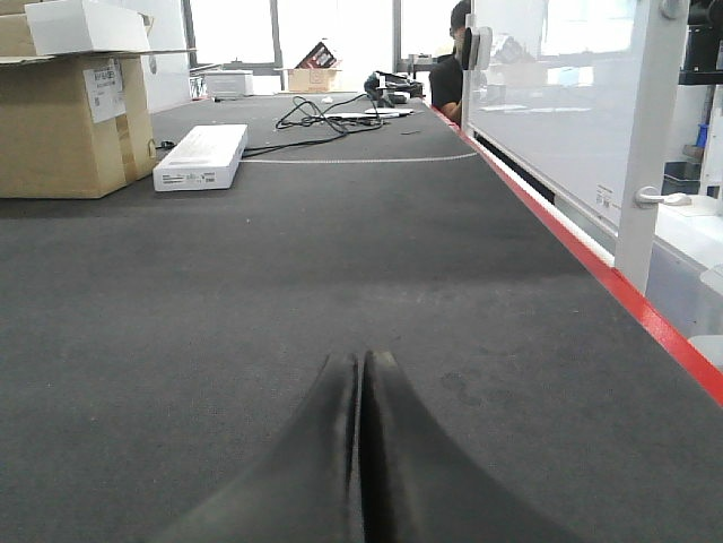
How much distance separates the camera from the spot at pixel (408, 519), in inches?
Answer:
Looks like 2.5 in.
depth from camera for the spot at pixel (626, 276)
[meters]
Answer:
It's 0.663 m away.
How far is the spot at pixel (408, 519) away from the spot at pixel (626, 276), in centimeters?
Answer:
Roughly 67.3 cm.
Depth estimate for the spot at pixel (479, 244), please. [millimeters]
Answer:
It's roughly 751 mm from the lens.
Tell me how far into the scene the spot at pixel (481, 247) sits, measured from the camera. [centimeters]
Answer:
The camera is 74.7 cm from the spot at pixel (481, 247).
